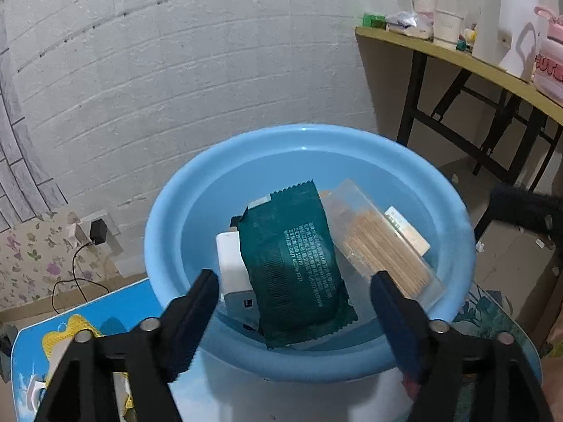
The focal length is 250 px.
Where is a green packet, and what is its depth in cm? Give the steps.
Pixel: (288, 253)
Edges: (250, 279), (334, 252)
Apparent size = √((334 - 250)² + (279 - 252)²) = 88 px
Actual size ≈ 4.7 cm
Distance = focal length × actual size / apparent size = 250 × 4.7 / 88 = 13.4 cm
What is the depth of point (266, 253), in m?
0.133
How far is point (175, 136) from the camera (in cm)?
55.9
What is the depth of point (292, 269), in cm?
12.8
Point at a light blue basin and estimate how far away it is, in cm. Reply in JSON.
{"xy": [249, 166], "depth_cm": 27.0}
